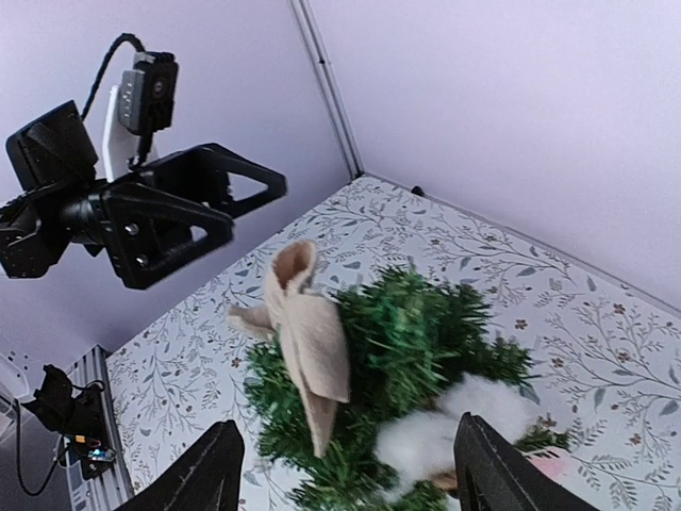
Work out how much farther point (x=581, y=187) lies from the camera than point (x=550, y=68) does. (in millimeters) approximately 63 mm
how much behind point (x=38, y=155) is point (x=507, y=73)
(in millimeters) approximately 211 mm
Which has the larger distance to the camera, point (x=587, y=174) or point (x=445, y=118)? point (x=445, y=118)
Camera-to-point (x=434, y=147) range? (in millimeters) approximately 618 mm
